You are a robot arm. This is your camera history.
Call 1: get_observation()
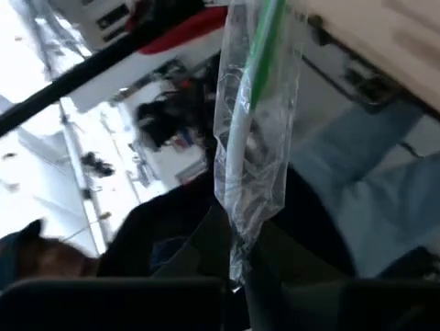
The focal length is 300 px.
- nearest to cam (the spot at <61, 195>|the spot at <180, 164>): the spot at <61, 195>
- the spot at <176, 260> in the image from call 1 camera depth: 0.2 feet
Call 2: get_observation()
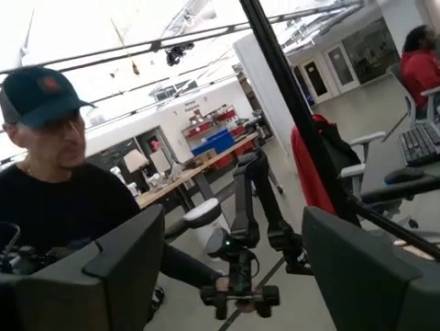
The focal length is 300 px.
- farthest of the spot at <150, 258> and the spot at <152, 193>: the spot at <152, 193>
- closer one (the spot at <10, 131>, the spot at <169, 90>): the spot at <10, 131>
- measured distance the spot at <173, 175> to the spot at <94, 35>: 6.6 feet
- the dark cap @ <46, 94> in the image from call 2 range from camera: 1.9 feet
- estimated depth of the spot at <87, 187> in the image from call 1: 10.7 feet
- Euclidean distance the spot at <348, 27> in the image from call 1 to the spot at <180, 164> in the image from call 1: 15.2 feet
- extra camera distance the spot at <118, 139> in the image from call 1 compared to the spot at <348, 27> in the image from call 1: 15.0 feet
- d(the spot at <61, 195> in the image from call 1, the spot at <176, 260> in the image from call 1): 14.7 feet
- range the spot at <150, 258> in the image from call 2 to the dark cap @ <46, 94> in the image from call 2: 2.1 feet
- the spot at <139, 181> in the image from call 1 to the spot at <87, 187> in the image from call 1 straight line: 5.4 feet
